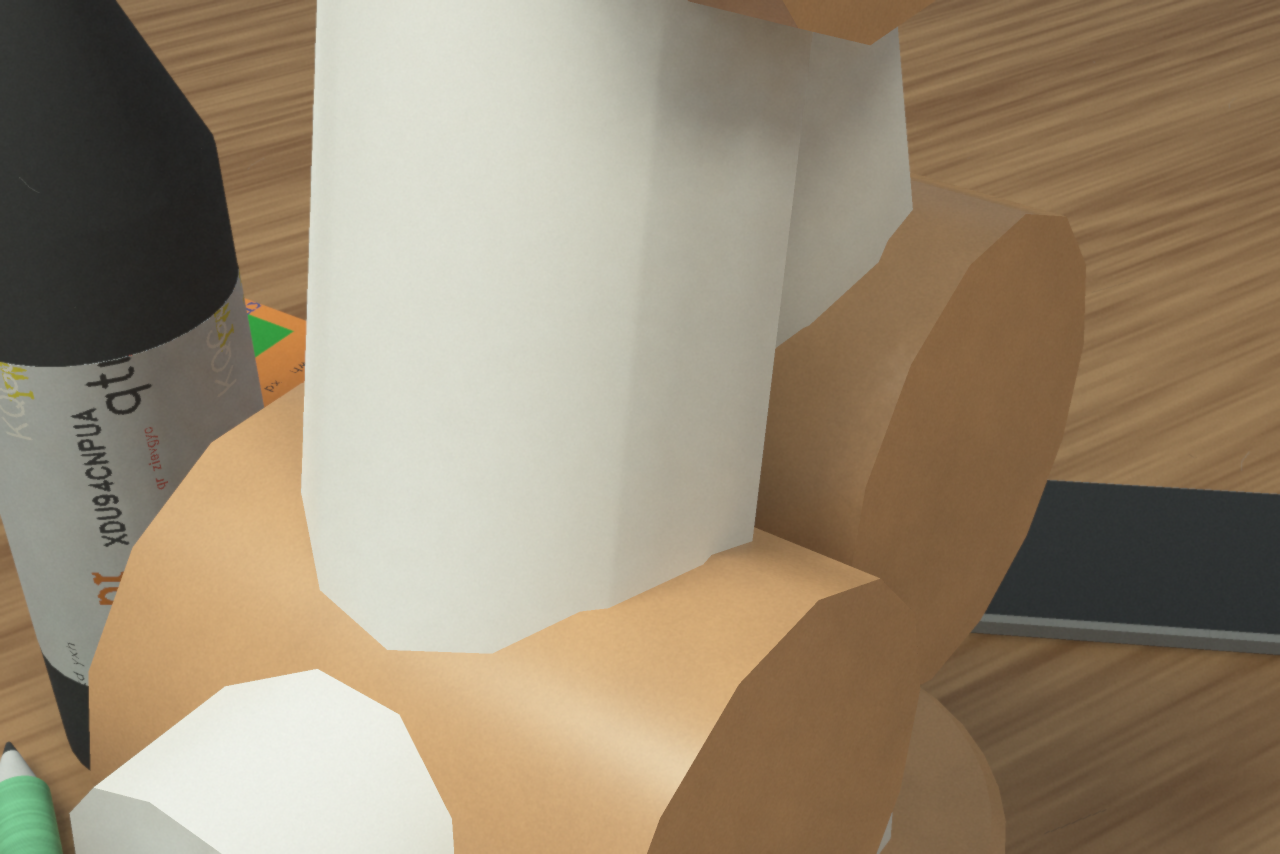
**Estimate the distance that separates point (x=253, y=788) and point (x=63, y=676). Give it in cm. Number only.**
26.2

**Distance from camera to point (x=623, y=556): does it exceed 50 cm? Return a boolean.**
False

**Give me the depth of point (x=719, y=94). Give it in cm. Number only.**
27.3

